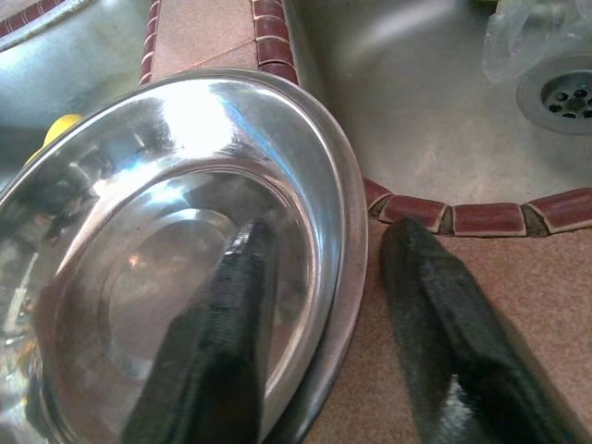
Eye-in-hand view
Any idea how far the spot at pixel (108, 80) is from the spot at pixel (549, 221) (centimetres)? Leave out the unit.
42

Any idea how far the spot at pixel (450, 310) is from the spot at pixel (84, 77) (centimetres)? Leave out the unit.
43

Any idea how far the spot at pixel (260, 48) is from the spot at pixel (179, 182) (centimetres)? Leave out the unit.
8

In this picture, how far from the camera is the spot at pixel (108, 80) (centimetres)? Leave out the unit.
39

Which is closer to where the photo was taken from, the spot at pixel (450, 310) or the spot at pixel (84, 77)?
spot at pixel (450, 310)

